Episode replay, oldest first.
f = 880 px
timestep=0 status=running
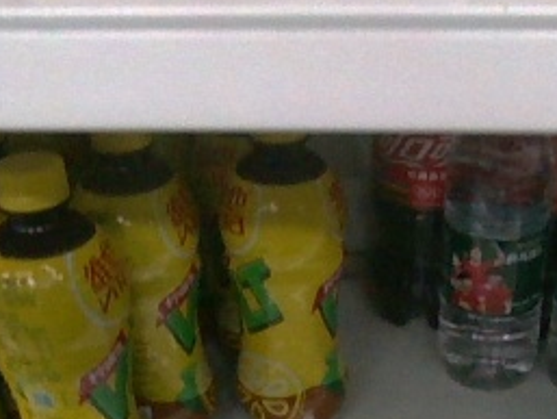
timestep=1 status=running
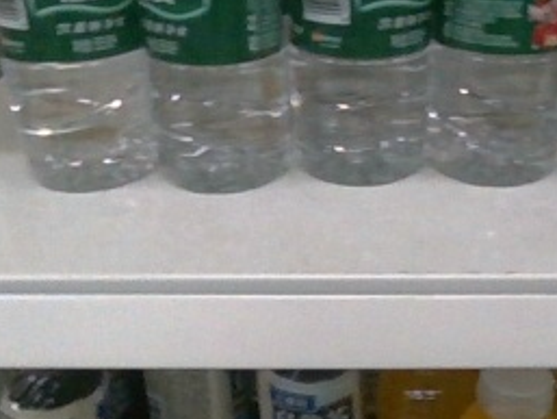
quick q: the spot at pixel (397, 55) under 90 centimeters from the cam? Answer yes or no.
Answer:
yes
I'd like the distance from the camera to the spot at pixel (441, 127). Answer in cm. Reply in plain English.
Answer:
Along the camera's viewing axis, the spot at pixel (441, 127) is 40.0 centimeters out.
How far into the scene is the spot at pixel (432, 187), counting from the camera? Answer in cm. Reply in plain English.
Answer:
The spot at pixel (432, 187) lies at roughly 40.1 centimeters from the camera.
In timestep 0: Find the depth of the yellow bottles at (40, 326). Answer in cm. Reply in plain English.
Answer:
From where the picture was taken, the yellow bottles at (40, 326) is about 38.2 centimeters away.
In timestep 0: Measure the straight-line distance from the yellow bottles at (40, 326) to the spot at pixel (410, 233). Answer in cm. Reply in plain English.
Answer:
From the yellow bottles at (40, 326) to the spot at pixel (410, 233) it is 26.5 centimeters.
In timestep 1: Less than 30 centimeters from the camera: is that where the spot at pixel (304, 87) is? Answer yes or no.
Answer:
no
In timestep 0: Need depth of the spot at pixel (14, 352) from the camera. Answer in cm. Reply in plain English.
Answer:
Relative to the camera, the spot at pixel (14, 352) sits at a depth of 39.2 centimeters.
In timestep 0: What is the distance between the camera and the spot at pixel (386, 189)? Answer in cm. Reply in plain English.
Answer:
From where the picture was taken, the spot at pixel (386, 189) is about 56.3 centimeters away.
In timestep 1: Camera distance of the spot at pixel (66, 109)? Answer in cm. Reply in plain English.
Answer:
The spot at pixel (66, 109) appears at a camera distance of 39.9 centimeters.
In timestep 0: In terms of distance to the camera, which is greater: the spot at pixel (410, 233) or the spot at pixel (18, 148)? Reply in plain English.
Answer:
Of the pair the spot at pixel (410, 233) and the spot at pixel (18, 148), the one farther out is the spot at pixel (410, 233).
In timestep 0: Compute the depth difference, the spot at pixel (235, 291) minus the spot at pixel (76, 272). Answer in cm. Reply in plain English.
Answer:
Depth-wise, the spot at pixel (235, 291) exceeds the spot at pixel (76, 272) by 9.4 centimeters.
